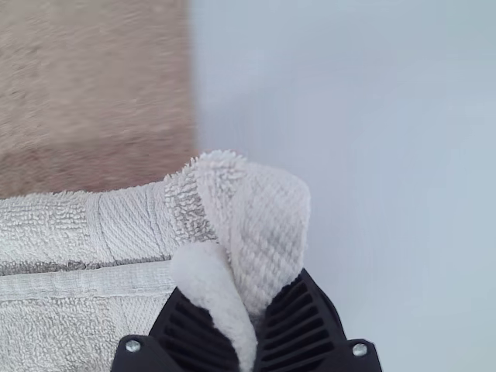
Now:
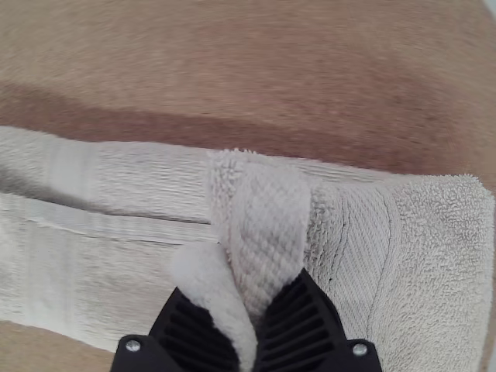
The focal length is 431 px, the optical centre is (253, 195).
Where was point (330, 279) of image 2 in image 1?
out of view
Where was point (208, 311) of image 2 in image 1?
moved
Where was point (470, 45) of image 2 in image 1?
out of view
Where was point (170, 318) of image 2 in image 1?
on the gripper
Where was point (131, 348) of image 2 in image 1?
on the gripper
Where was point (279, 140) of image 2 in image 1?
out of view
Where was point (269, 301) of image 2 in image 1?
moved
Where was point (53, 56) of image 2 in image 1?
out of view
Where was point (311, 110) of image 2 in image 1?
out of view
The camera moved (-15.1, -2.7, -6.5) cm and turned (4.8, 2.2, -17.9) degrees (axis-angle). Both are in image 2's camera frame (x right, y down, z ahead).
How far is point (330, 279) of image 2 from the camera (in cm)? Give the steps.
In image 1: out of view, so can't triangulate
Estimated depth ~ 15.6 cm
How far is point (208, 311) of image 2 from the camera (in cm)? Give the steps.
In image 1: it moved, so can't triangulate
Estimated depth ~ 11.5 cm
